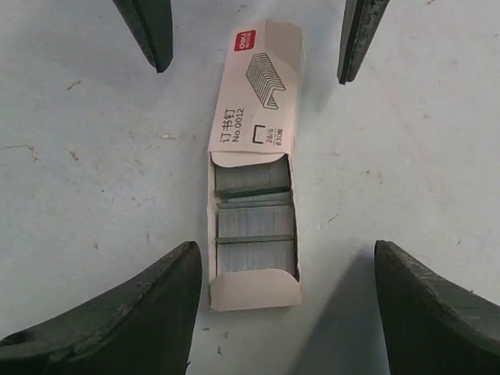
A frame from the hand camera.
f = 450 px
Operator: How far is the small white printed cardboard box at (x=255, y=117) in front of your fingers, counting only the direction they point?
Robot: Close to 4 centimetres.
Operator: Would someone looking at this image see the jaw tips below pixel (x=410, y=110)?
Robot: Yes.
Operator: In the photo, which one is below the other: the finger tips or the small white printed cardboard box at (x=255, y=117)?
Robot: In the photo, the finger tips are below the small white printed cardboard box at (x=255, y=117).
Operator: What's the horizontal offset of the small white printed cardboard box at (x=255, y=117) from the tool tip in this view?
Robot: 1 centimetre to the left, roughly.
